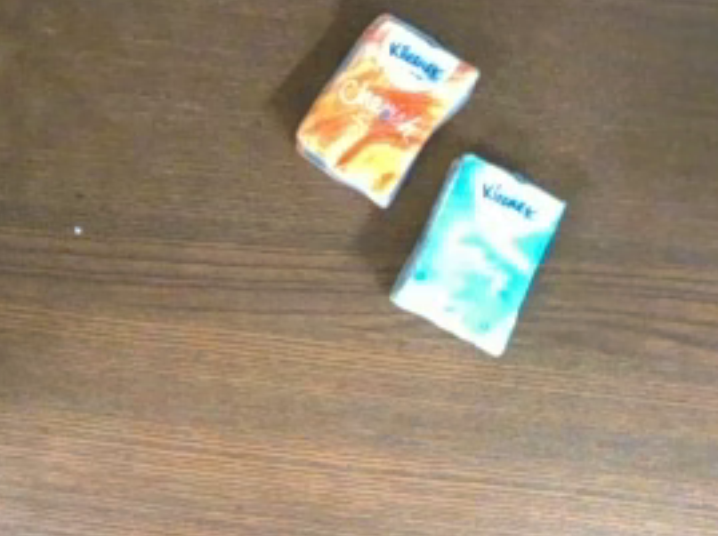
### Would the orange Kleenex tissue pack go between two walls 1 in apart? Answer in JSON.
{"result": false}

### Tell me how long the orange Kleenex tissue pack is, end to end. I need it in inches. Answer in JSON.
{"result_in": 3.1}

